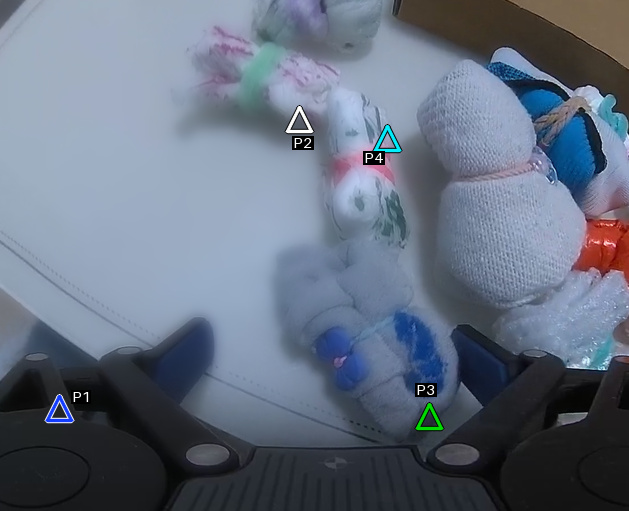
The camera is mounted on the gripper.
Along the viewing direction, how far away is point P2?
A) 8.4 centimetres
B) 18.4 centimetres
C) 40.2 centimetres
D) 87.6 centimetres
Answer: B
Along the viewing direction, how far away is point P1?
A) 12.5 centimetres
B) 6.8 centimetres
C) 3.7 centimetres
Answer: B
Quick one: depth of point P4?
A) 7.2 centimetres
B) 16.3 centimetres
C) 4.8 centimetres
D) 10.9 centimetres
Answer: B
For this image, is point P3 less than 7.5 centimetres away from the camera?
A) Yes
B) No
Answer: B
